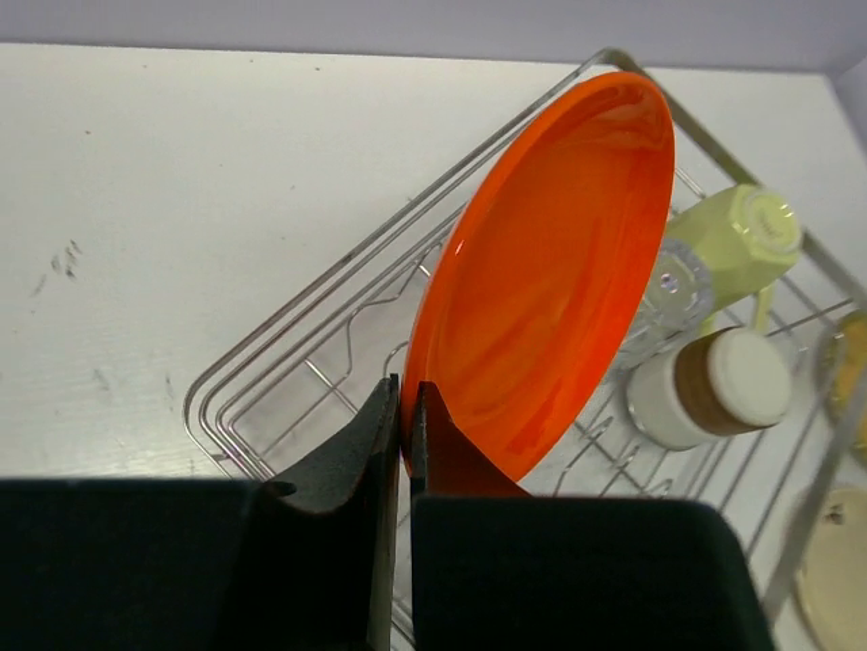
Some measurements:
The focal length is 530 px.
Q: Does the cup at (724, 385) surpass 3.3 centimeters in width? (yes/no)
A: Yes.
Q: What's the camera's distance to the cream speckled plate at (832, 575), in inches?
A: 17.2 inches.
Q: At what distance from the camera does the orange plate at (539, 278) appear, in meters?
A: 0.197 meters.
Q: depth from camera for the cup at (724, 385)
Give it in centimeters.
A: 32.9 centimeters.
